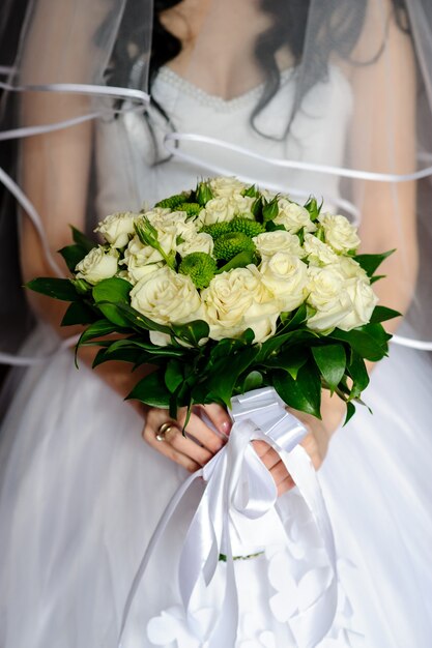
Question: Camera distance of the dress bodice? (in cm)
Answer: 127.4 centimeters

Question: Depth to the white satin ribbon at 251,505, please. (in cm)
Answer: 97.5 centimeters

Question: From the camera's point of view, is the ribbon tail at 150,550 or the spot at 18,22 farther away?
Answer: the spot at 18,22

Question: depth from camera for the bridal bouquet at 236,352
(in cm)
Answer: 92.2 centimeters

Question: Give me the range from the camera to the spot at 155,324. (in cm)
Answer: 90.0 centimeters

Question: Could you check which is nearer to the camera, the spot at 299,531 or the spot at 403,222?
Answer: the spot at 299,531

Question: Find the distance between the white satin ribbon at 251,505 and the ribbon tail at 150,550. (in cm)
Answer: 10.8 centimeters

